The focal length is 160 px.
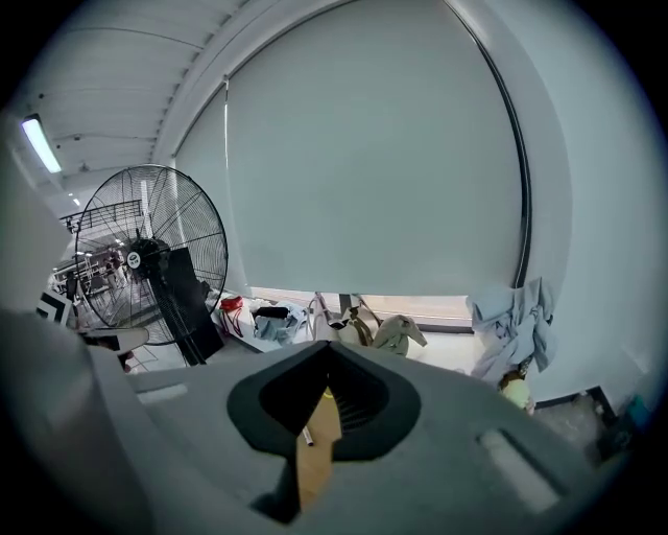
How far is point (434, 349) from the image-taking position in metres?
0.630

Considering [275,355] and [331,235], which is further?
[331,235]

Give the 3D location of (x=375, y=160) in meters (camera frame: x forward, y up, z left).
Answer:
(0.607, 0.451, -0.203)

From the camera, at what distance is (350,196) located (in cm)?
70.3

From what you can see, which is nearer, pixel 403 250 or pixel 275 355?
pixel 275 355

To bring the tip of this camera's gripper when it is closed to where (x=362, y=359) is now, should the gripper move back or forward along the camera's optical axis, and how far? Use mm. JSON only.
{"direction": "back", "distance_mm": 28}

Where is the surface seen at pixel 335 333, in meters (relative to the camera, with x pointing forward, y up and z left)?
(0.665, -0.316, -0.028)

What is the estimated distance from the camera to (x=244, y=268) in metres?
1.168

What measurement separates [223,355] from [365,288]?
1.463 m

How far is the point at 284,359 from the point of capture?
0.076 m

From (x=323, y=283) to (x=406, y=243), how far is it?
19.62 inches

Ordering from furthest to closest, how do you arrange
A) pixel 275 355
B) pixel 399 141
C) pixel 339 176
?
1. pixel 339 176
2. pixel 399 141
3. pixel 275 355

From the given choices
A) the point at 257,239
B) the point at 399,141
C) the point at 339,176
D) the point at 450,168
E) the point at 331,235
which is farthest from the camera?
the point at 257,239

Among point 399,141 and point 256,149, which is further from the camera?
point 256,149

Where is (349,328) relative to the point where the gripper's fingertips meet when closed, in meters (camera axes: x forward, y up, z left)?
(0.514, -0.219, -0.090)

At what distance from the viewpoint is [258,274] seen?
1114 millimetres

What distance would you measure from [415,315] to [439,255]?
0.400 meters

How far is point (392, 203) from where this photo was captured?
25.01 inches

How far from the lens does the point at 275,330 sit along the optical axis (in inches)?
35.13

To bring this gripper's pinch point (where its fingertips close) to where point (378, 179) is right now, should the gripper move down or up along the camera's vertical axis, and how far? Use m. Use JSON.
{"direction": "up", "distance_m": 0.421}

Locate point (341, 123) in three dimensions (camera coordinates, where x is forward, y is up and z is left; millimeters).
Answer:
(604, 662, -60)

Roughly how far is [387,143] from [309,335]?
1072mm

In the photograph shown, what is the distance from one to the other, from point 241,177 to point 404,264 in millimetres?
1174

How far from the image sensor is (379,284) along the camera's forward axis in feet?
2.533

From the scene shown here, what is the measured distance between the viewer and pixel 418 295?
706 millimetres

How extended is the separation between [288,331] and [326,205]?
0.740 meters

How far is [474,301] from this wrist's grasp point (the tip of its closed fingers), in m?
0.668
